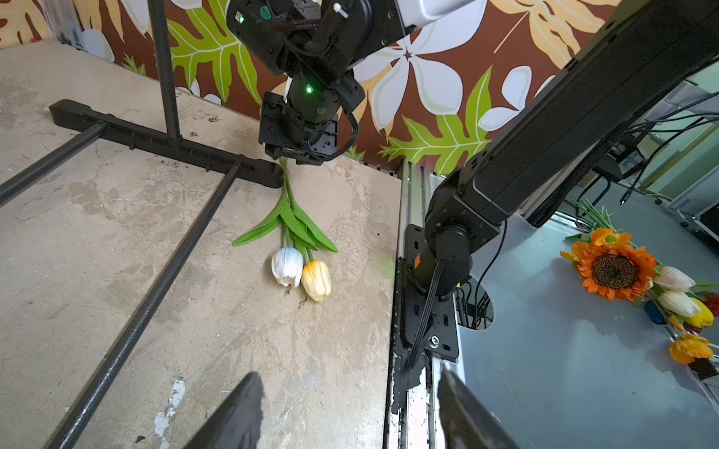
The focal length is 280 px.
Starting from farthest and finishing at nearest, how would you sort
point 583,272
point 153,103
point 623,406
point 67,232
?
point 583,272 > point 153,103 > point 623,406 > point 67,232

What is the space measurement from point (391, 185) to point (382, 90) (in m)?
0.172

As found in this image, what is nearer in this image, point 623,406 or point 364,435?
point 364,435

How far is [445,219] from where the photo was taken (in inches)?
12.18

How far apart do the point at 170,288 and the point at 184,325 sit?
0.044 metres

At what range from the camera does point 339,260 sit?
0.392 meters

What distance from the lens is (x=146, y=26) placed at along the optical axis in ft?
1.818

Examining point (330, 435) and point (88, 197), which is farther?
point (88, 197)

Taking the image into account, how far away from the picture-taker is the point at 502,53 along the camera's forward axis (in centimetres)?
48.1

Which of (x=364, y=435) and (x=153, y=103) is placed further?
(x=153, y=103)

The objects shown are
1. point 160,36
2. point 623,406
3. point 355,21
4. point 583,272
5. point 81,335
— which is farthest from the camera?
point 583,272

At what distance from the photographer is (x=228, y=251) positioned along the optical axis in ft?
1.123

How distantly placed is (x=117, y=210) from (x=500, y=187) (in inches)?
16.80

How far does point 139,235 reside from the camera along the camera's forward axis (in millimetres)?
318

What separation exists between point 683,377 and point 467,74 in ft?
1.852

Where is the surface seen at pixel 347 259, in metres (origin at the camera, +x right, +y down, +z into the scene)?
(-0.017, 0.046, 0.396)

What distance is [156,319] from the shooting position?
0.268 meters

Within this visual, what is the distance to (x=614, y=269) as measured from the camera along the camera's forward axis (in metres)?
0.493

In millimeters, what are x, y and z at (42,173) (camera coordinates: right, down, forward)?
(-376, -57, 329)

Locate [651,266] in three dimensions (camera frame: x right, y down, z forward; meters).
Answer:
(0.468, 0.063, 0.464)

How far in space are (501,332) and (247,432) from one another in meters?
0.403

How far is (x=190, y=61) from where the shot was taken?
583 millimetres

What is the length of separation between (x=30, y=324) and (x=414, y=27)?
1.273 ft
